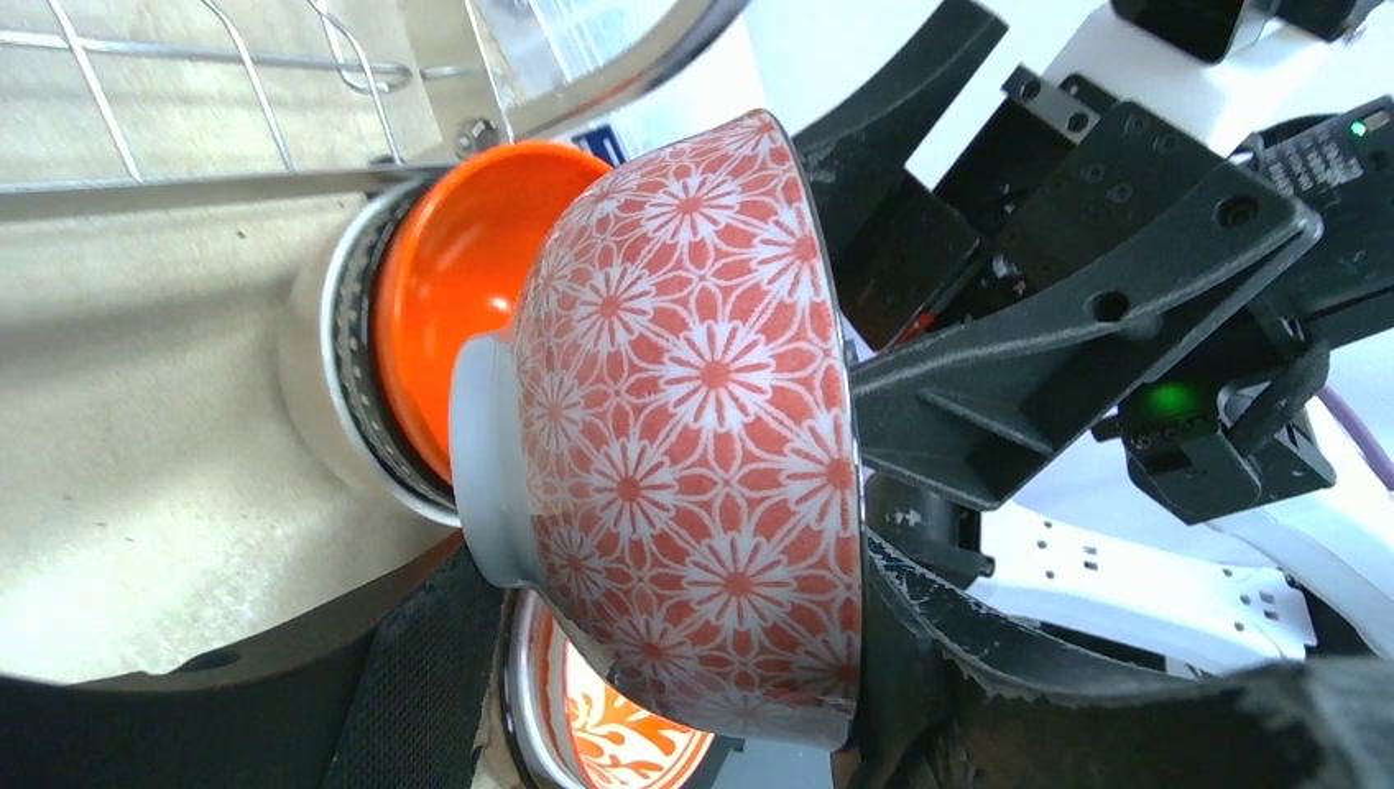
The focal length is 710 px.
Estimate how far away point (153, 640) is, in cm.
19.6
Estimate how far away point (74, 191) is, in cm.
13.8
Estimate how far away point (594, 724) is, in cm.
28.1
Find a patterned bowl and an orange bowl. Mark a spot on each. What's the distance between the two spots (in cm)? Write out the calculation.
Patterned bowl: pixel (655, 442), depth: about 8.8 cm
Orange bowl: pixel (477, 226), depth: about 21.1 cm
Offset in the image plane: about 8.5 cm
Depth offset = 21.1 - 8.8 = 12.3 cm
Straight-line distance = sqrt(offset in the image plane^2 + depth offset^2) = sqrt(8.5^2 + 12.3^2) = 15.0 cm
